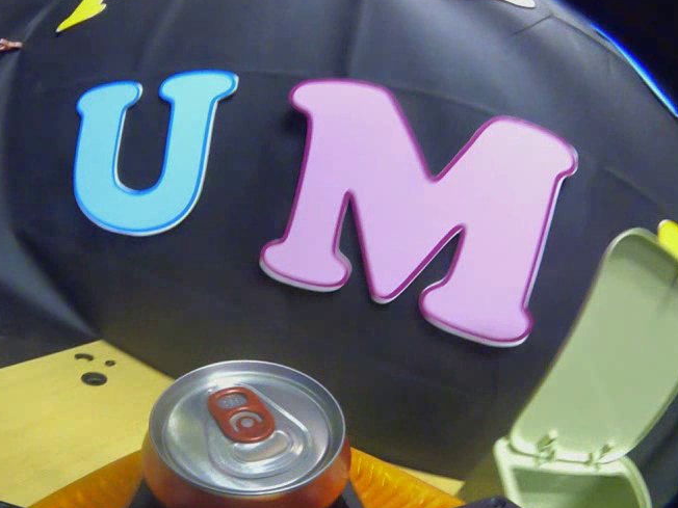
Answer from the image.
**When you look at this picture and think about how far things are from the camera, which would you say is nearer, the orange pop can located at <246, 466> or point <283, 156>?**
Looking at the orange pop can located at <246, 466> and point <283, 156>, what sits nearer the lens is the orange pop can located at <246, 466>.

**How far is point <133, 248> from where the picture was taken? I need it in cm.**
The camera sees point <133, 248> at a depth of 46.6 centimetres.

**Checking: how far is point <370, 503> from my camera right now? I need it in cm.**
The camera depth at point <370, 503> is 7.8 centimetres.

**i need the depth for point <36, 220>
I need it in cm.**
The distance from the camera to point <36, 220> is 48.4 centimetres.

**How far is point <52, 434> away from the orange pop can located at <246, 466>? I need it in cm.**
The direct distance between point <52, 434> and the orange pop can located at <246, 466> works out to 50.5 centimetres.

